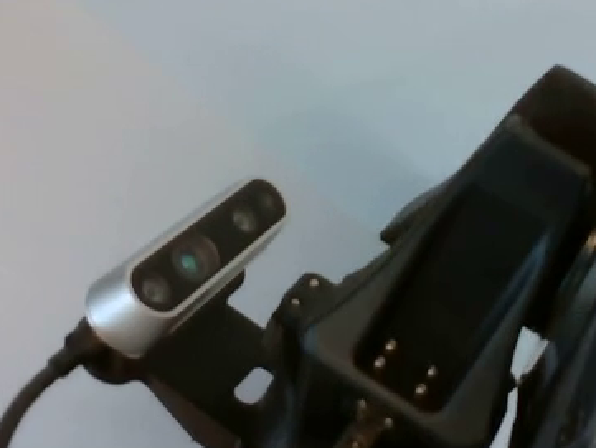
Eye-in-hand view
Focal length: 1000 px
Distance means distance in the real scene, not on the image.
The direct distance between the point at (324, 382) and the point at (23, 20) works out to 48.3 cm.
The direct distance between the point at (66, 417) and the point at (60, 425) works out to 0.8 cm.
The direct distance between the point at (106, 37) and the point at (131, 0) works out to 2.8 cm.
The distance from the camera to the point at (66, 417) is 72.1 cm.
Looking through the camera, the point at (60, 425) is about 72.3 cm away.
